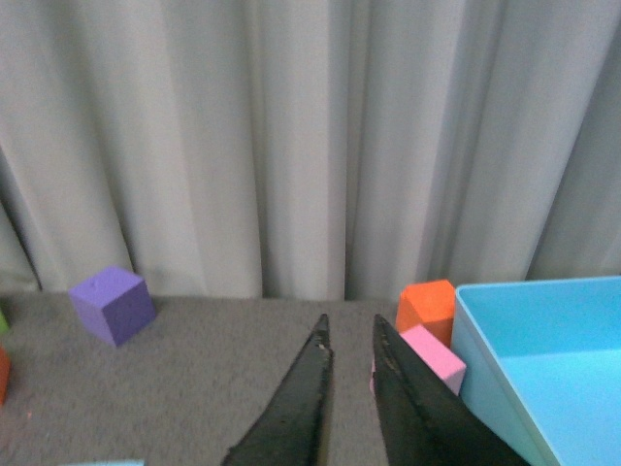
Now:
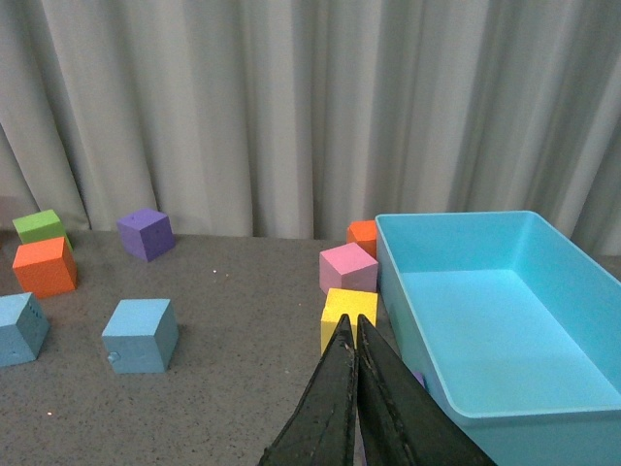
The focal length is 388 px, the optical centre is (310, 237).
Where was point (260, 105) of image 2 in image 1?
[274, 121]
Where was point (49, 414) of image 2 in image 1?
out of view
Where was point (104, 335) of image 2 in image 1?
out of view
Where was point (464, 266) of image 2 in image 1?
[568, 347]
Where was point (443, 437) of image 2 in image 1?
on the gripper
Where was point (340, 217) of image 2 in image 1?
[379, 268]
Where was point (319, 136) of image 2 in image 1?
[356, 163]
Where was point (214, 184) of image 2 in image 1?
[210, 233]
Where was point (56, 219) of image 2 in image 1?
out of view
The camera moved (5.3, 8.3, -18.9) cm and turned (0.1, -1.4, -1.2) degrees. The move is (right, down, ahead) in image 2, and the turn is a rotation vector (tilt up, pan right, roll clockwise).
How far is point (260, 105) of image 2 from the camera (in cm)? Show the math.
Match in image 1: (274, 121)
Lens distortion: small
Corrected for the turn = (274, 121) rotated by (-0.1, 1.4, 1.2) degrees = (286, 121)
Disparity in x = 286 − 260 = 26 px
Pixels from centre = 286 − 310 = -24 px
Depth = (focal length × move right − pixels from centre × move ahead) / disparity = (388 × 5.3 − (-24) × (-18.9)) / 26 = (2056.4 − 453.6) / 26 = 1602.8 / 26 = 61.6 cm
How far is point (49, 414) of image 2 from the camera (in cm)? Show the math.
Match in image 1: out of view, so can't triangulate
Depth by eye ≈ 39.7 cm
